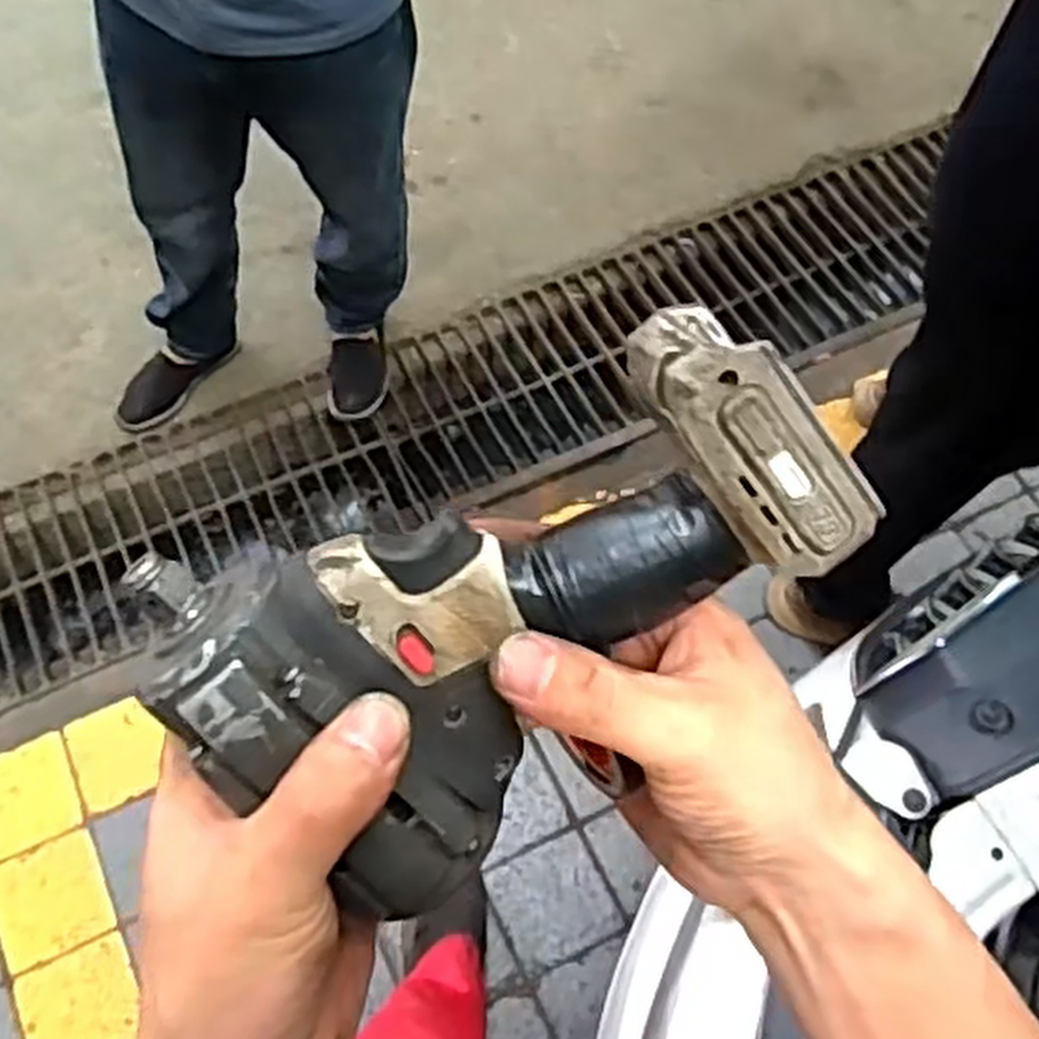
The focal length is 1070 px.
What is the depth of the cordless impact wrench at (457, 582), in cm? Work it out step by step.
Edges: (213, 792), (773, 343)
Actual span across the line of sight: about 21.7 cm
Apparent span = sqrt((773 - 213)^2 + (792 - 343)^2) = 718 px
Depth = focal length * actual span / apparent span = 1070 * 21.7 / 718 = 32.3 cm
